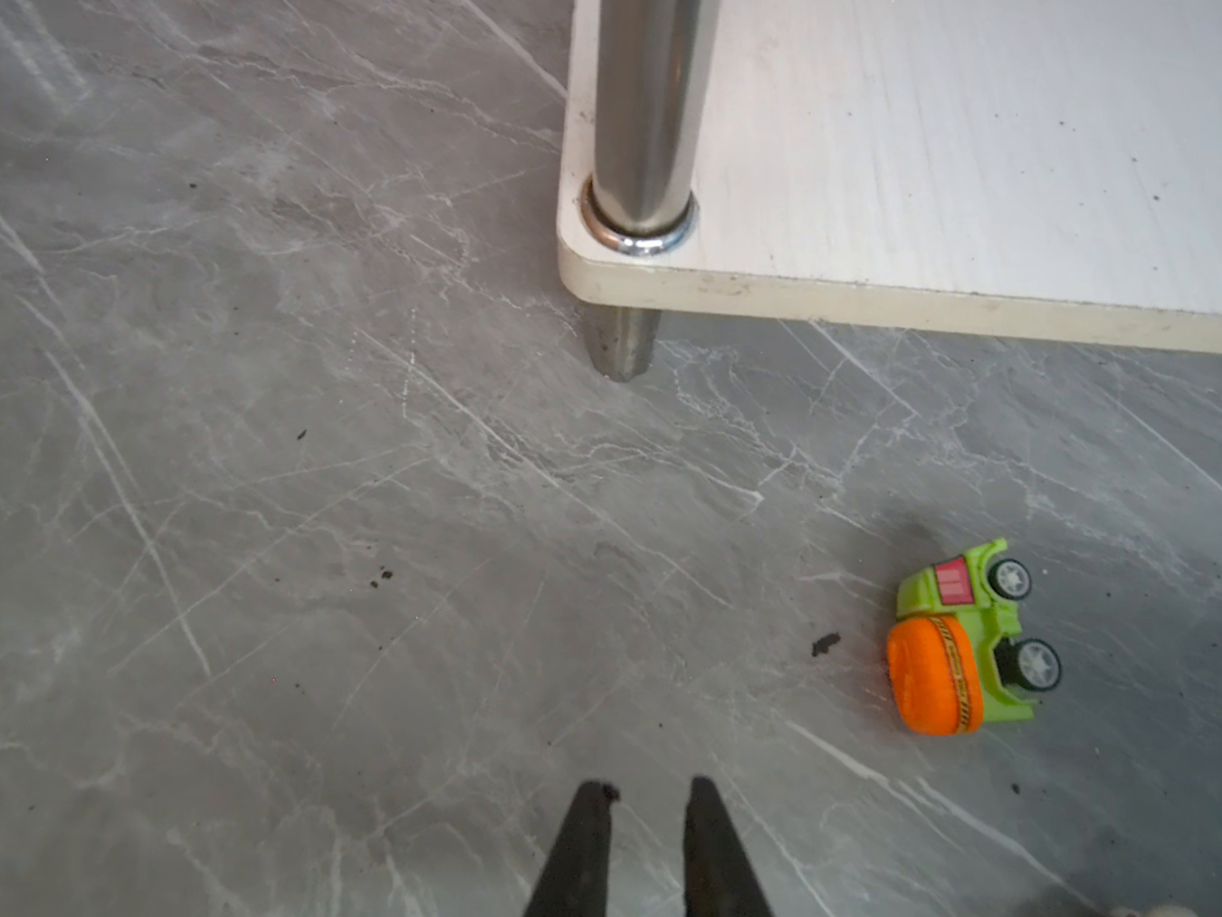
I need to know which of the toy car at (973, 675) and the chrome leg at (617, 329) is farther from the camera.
The chrome leg.
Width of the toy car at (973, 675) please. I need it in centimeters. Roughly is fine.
Approximately 4 centimeters.
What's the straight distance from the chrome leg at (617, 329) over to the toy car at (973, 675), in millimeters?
Approximately 137 millimeters.
